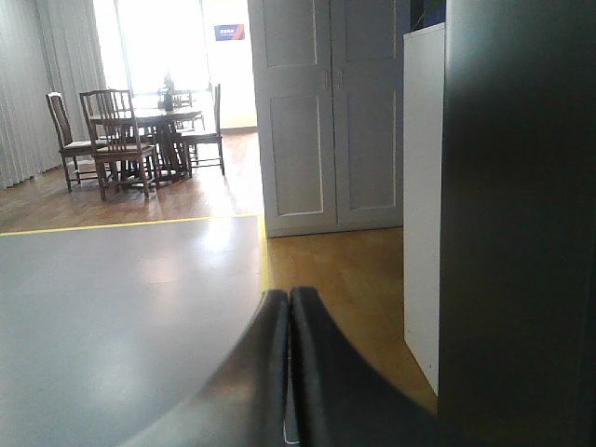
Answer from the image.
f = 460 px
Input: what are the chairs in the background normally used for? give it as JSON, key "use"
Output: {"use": "sitting on"}
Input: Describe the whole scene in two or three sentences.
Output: An indoor space with a smooth grey surface at the lower left and a strip of brown floor beside it. Tall pale panelled doors stand in the middle, with a white panel and a dark grey vertical surface to the right. At the back left there's a wooden table with chairs in front of a bright window and curtains.
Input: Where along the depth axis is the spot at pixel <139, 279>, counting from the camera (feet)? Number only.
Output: 8.2
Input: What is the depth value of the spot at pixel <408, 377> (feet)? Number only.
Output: 5.0
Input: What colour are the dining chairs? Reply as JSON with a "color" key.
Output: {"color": "brown"}
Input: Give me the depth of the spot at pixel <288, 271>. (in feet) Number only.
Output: 7.9
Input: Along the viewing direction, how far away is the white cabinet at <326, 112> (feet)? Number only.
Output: 8.9
